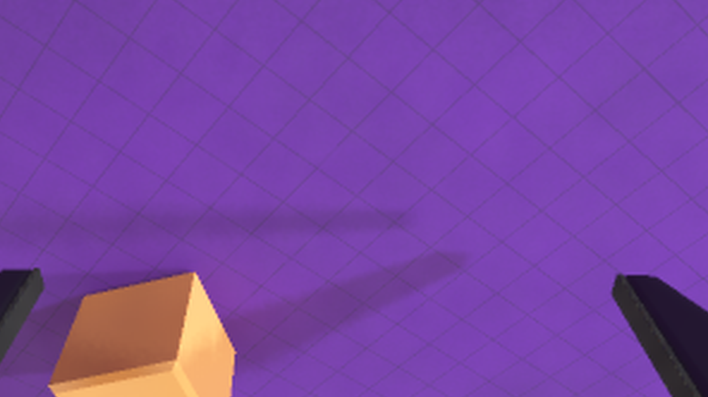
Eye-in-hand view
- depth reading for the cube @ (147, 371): 11.0cm
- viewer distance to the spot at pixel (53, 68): 10.2cm
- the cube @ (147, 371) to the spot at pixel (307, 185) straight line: 4.4cm
